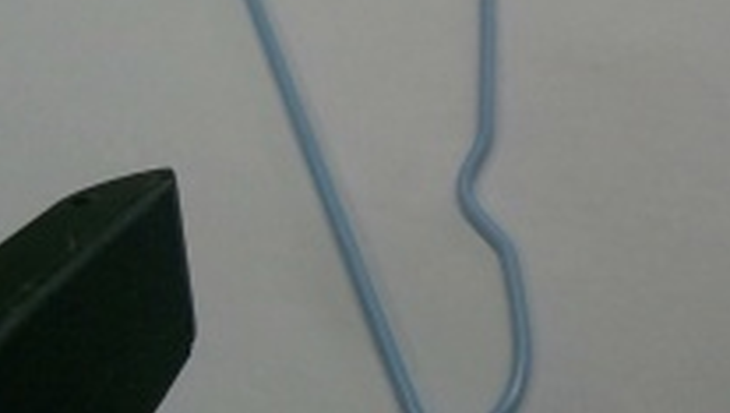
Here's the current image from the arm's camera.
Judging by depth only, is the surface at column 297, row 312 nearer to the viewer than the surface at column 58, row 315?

No.

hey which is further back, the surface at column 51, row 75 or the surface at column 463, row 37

surface at column 51, row 75

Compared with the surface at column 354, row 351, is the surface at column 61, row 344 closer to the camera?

Yes.

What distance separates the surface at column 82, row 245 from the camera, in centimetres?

7.8

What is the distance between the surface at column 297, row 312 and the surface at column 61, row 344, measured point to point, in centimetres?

14.6

